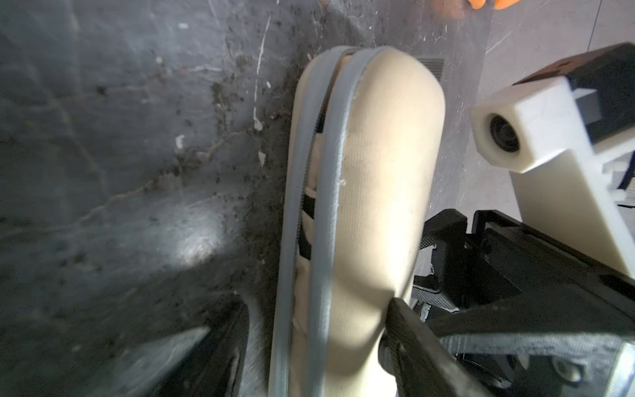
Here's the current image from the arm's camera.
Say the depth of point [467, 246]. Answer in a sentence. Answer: I'd estimate 153 mm.
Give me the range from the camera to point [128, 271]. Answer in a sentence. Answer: Its depth is about 62 mm.
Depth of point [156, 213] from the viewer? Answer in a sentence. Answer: I'd say 65 mm.
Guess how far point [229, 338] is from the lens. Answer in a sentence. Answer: Point [229, 338] sits about 74 mm away.
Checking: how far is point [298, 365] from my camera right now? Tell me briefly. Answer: 88 mm.
